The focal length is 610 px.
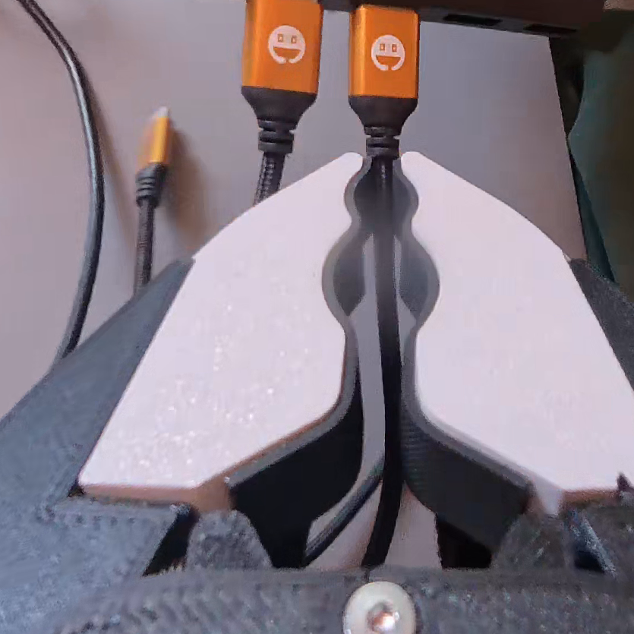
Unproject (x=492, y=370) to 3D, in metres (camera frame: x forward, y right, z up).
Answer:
(0.078, 0.022, -0.006)

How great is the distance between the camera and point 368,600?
0.057 meters

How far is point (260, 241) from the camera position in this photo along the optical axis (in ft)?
0.327

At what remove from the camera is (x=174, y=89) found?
0.210 metres

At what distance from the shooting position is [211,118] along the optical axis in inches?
8.38

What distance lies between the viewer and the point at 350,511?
20.7 cm

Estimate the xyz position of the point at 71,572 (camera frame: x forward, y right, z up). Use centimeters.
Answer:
(6.5, -2.2, -2.2)

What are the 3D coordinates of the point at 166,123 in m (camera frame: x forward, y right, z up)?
(0.202, -0.049, 0.066)

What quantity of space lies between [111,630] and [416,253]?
62mm

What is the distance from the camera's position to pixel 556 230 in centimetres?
26.4

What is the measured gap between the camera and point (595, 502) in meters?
0.065

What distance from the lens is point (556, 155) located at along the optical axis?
0.272 metres

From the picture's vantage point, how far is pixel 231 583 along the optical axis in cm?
5.9
